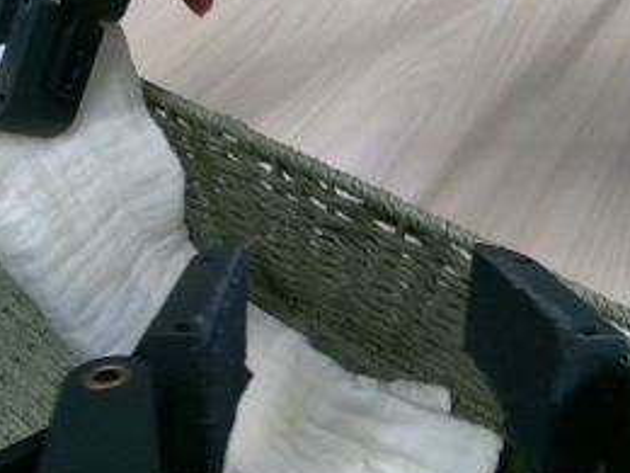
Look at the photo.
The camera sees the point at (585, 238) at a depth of 30.6 cm.
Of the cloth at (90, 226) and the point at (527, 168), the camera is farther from the point at (527, 168).
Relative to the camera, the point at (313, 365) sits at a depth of 25.3 cm.
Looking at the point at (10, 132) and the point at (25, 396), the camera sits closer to the point at (10, 132).
